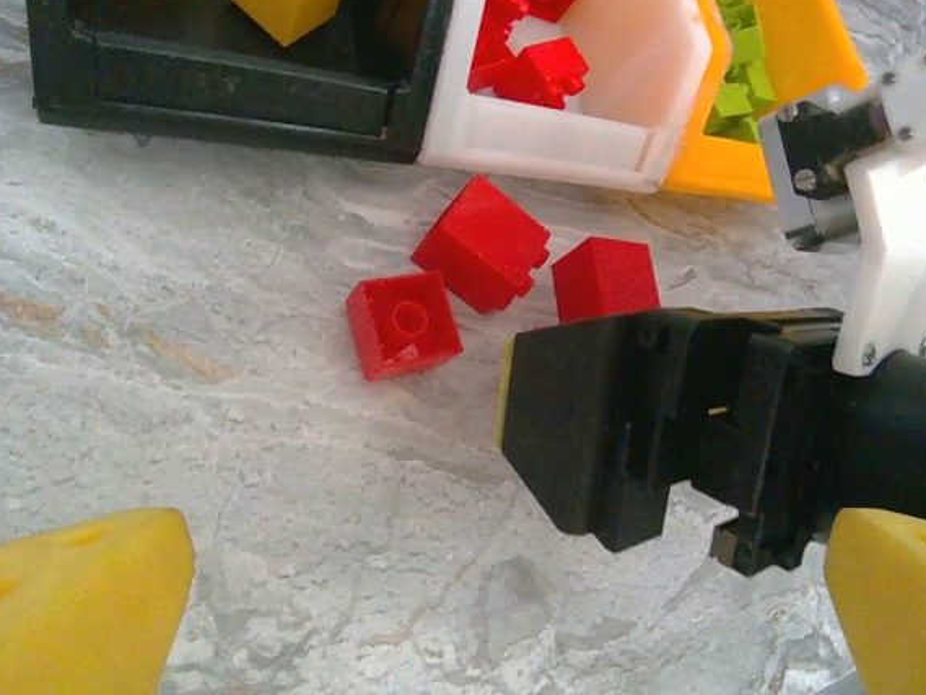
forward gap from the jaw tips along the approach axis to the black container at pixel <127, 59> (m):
0.128
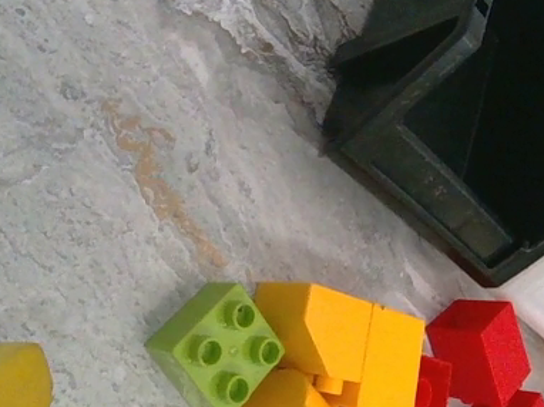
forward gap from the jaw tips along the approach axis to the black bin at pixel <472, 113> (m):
0.240
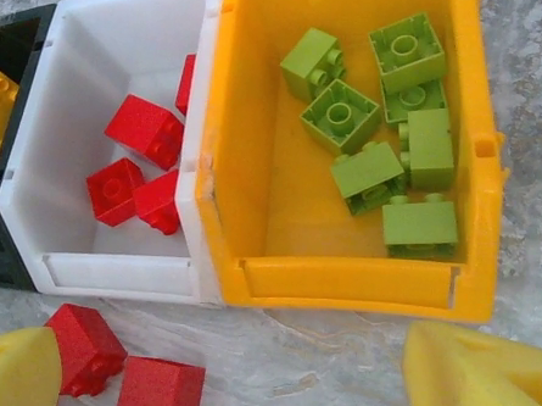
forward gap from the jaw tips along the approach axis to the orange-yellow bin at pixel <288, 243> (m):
0.153
